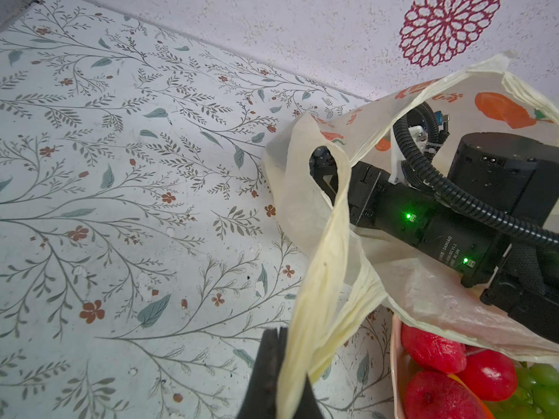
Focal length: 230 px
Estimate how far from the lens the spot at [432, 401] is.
About 21.0cm
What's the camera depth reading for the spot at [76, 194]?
About 25.4cm
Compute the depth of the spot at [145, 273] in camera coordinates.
About 24.0cm
